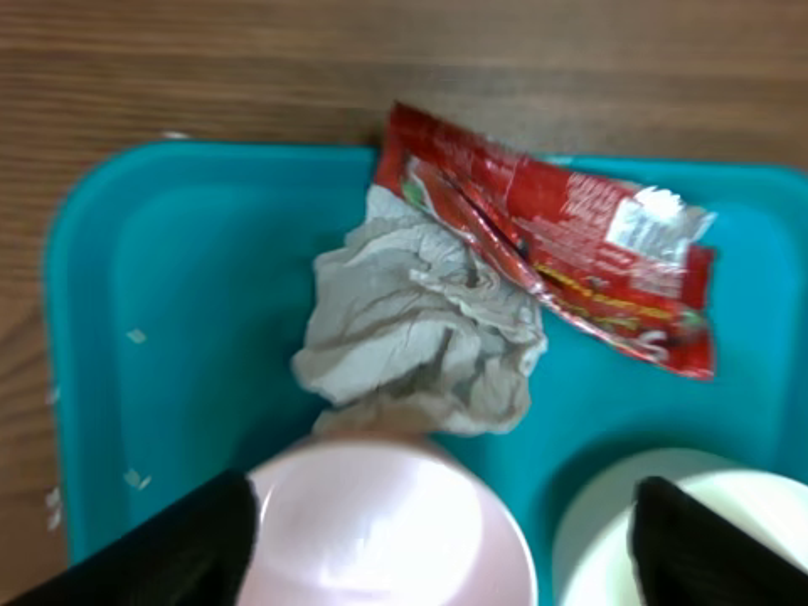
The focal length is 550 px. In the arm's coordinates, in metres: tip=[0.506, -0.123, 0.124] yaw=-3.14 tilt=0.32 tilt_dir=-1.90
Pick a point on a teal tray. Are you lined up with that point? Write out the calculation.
Teal tray: pixel (199, 221)
Going straight down, the gripper lands at: (415, 364)
Offset right in the picture ≈ -0.078 m
Offset up in the picture ≈ 0.047 m
Picture right, in the arm's axes = (cos(yaw), sin(yaw)) = (cos(-3.14), sin(-3.14)) = (-1.000, -0.002)
Picture up, in the arm's axes = (-sin(yaw), cos(yaw)) = (0.002, -1.000)
Move = offset right × picture right + offset up × picture up = -0.078 × (-1.000, -0.002) + 0.047 × (0.002, -1.000) = (0.078, -0.047) m
Target = tip + move = (0.506, -0.123) + (0.078, -0.047) = (0.584, -0.170) m
Distance to move = √(0.078² + (-0.047)²) = 0.091 m
Lined up (within 0.02 m)? 0.091 ≥ 0.02, so no
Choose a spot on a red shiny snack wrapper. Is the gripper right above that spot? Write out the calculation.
Red shiny snack wrapper: pixel (588, 236)
Going straight down, the gripper lands at: (415, 364)
Offset right in the picture ≈ 0.065 m
Offset up in the picture ≈ 0.043 m
Picture right, in the arm's axes = (cos(yaw), sin(yaw)) = (cos(-3.14), sin(-3.14)) = (-1.000, -0.002)
Picture up, in the arm's axes = (-sin(yaw), cos(yaw)) = (0.002, -1.000)
Move = offset right × picture right + offset up × picture up = 0.065 × (-1.000, -0.002) + 0.043 × (0.002, -1.000) = (-0.065, -0.043) m
Target = tip + move = (0.506, -0.123) + (-0.065, -0.043) = (0.441, -0.166) m
Distance to move = √((-0.065)² + (-0.043)²) = 0.078 m
Lined up (within 0.02 m)? 0.078 ≥ 0.02, so no
